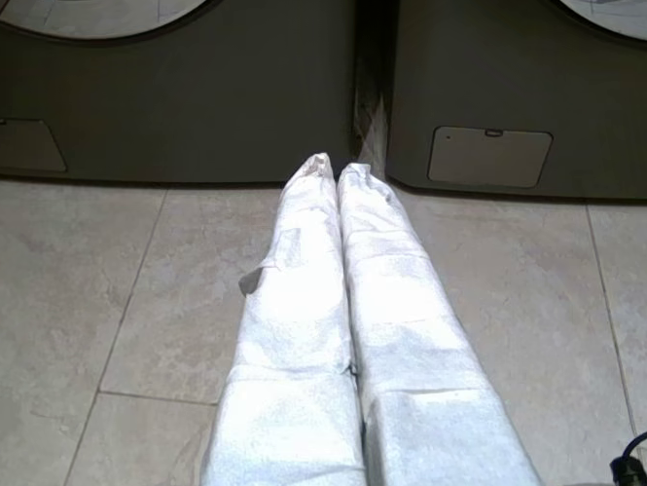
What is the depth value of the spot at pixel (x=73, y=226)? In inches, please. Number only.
41.8

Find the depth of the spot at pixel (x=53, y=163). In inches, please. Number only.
42.4

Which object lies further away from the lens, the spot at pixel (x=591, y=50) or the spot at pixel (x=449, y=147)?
spot at pixel (x=449, y=147)

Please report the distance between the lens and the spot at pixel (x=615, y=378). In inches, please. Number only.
34.4

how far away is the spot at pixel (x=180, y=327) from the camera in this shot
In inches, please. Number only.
36.9

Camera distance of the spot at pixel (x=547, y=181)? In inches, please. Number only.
40.2

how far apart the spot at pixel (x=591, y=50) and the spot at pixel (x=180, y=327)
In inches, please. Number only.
26.6

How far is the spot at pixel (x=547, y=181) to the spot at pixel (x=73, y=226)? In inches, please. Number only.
30.8

